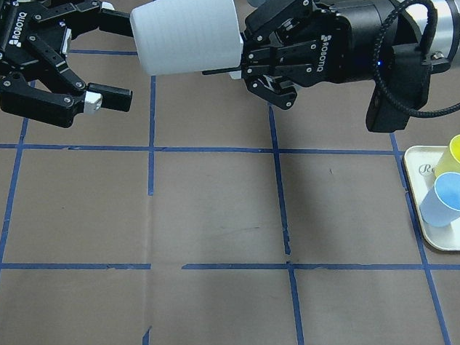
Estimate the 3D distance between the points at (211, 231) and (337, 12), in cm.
50.3
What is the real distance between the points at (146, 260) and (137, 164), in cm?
19.2
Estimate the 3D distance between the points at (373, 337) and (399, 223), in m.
0.22
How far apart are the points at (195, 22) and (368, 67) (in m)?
0.17
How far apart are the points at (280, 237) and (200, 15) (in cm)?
54.4
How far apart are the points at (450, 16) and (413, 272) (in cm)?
52.9
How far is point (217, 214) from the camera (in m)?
0.91
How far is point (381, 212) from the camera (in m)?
0.93
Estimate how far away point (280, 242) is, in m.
0.88
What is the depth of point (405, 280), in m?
0.86
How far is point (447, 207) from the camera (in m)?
0.85
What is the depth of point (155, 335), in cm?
79.5
